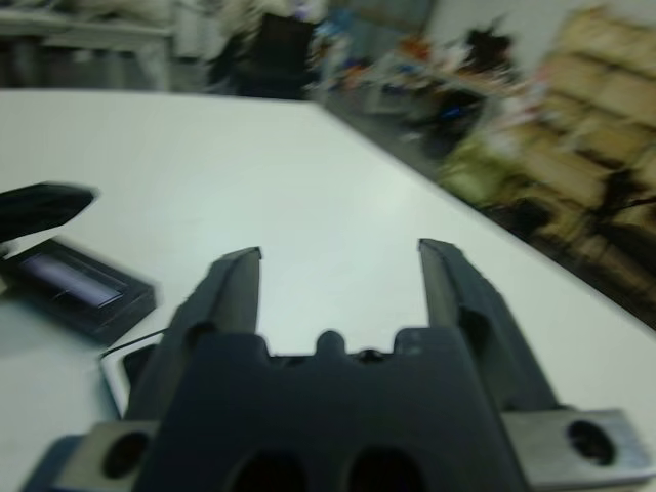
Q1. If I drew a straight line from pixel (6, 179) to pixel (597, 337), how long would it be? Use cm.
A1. It comes to 75.3 cm.

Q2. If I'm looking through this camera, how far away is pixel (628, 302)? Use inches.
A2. It's about 76.6 in away.

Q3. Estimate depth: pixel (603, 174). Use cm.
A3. Estimated at 206.7 cm.

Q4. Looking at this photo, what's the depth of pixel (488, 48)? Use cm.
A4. It's about 353.4 cm away.

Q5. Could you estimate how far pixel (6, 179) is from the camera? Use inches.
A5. Looks like 13.6 in.

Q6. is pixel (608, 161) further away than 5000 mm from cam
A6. no

